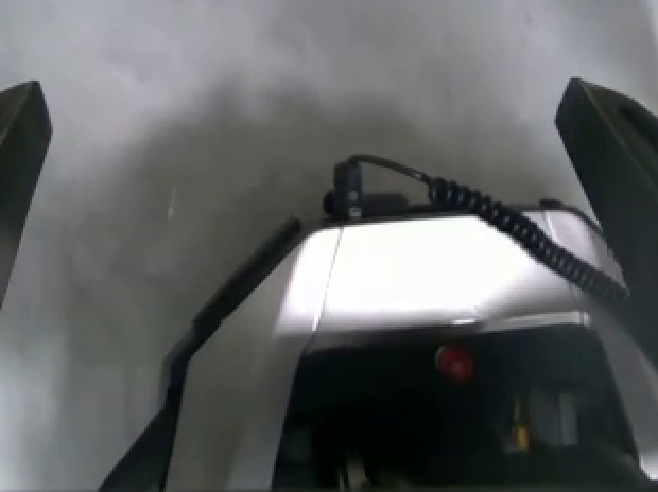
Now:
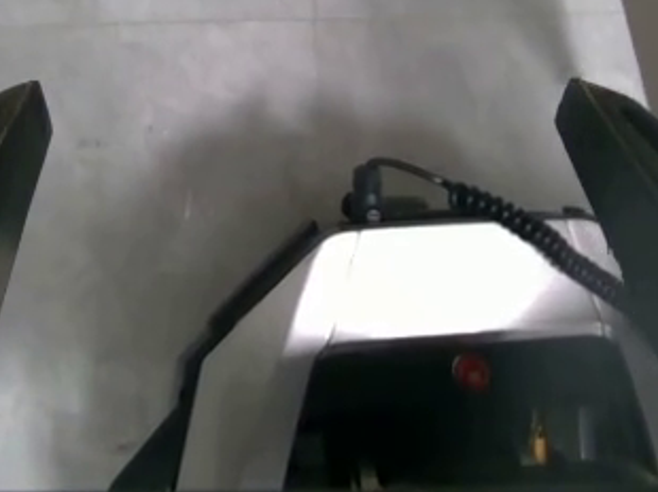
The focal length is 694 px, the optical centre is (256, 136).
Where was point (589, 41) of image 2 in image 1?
out of view
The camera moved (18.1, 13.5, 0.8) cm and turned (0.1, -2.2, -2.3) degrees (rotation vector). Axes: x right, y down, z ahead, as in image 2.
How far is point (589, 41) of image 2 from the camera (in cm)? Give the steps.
Match in image 1: out of view, so can't triangulate
Depth: about 84.1 cm
